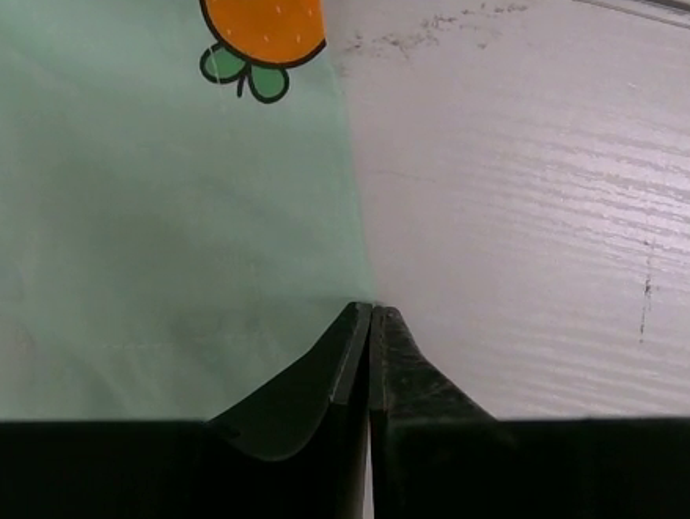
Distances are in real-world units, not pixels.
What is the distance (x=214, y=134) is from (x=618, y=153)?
3.80 inches

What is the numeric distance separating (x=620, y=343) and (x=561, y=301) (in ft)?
0.057

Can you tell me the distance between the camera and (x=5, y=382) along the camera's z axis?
16.3cm

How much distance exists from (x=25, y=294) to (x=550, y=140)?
0.135 metres

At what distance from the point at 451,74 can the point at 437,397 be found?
8.7 centimetres

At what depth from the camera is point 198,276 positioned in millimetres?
153

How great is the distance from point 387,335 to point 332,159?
0.050m

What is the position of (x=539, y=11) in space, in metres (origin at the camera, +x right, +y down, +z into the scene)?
(0.046, -0.059, 0.141)

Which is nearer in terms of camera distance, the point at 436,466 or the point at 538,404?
the point at 436,466

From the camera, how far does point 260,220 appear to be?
150mm

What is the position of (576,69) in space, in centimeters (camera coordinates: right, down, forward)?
(5.5, -4.5, 14.1)

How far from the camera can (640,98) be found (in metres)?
0.139

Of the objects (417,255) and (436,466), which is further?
(417,255)

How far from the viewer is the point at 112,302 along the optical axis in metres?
0.156

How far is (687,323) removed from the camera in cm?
14.2

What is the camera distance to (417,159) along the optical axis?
0.147 metres

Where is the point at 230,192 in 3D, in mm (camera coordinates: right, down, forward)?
(-27, -16, 150)

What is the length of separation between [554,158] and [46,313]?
0.429 feet

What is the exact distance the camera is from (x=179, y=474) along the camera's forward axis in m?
0.033

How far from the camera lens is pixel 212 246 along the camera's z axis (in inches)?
5.99
